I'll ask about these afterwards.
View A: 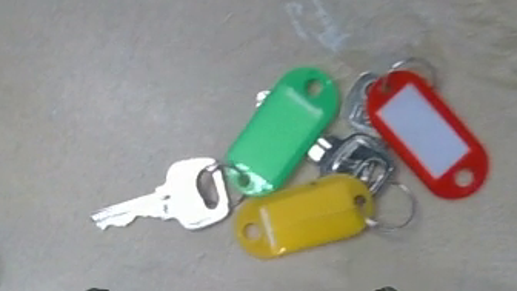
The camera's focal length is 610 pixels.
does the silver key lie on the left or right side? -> left
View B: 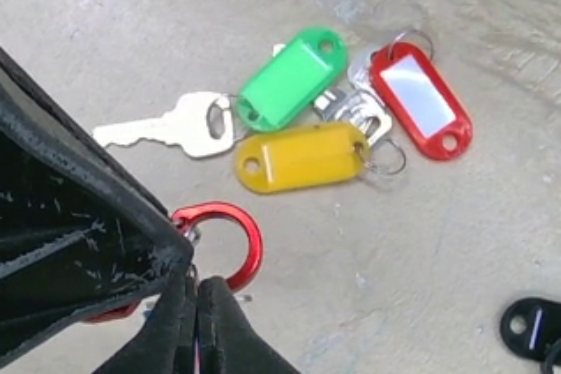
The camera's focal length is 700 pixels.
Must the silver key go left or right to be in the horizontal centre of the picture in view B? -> right
